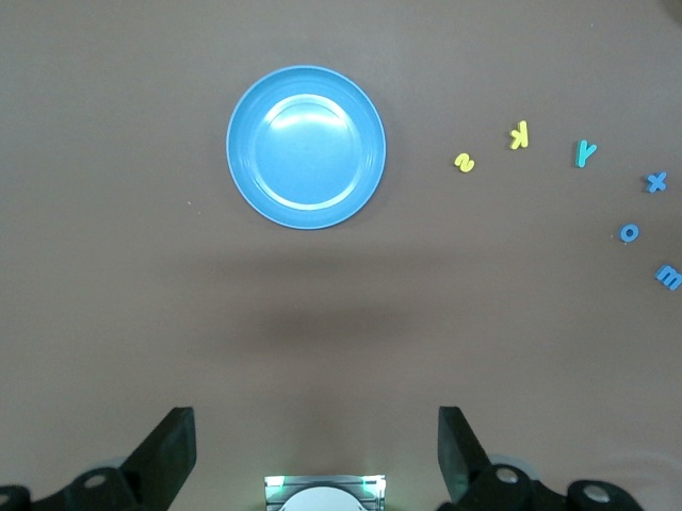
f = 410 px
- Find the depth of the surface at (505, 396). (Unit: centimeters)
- Maybe 63.2cm.
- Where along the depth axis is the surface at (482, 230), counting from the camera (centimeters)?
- Around 56.9cm.
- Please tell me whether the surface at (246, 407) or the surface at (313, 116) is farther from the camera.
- The surface at (246, 407) is further.
